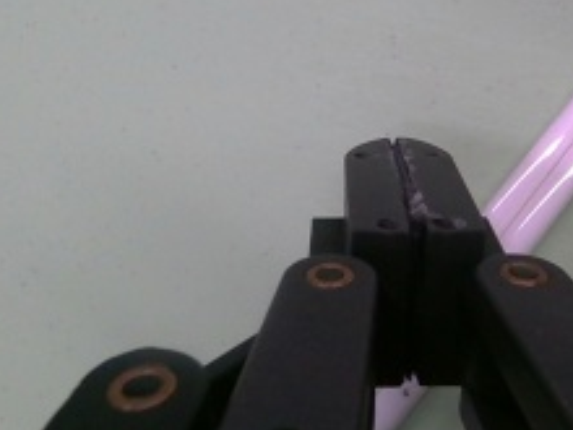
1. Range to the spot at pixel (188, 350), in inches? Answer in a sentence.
It's about 4.7 in away.
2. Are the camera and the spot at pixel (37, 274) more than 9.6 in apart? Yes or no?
No.
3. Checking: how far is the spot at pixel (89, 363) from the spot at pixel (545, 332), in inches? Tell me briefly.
Straight line: 4.0 in.
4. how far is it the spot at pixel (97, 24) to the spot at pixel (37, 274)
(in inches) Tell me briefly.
Just about 2.4 in.
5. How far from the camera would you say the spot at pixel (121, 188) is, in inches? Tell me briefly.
5.3 in.
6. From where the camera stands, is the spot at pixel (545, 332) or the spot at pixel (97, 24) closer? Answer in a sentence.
The spot at pixel (545, 332) is nearer.
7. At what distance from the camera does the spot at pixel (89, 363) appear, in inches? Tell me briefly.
Somewhere near 5.1 in.
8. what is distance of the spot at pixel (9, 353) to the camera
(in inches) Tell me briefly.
Roughly 5.5 in from the viewpoint.
